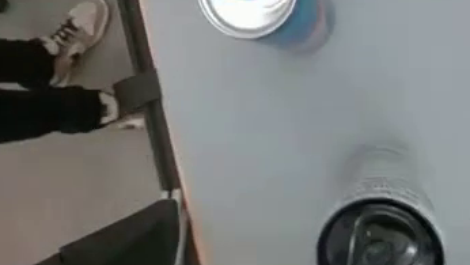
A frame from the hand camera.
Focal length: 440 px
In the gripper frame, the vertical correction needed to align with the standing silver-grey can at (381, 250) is 5.9 cm down.
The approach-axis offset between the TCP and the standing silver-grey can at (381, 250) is 7.1 cm.
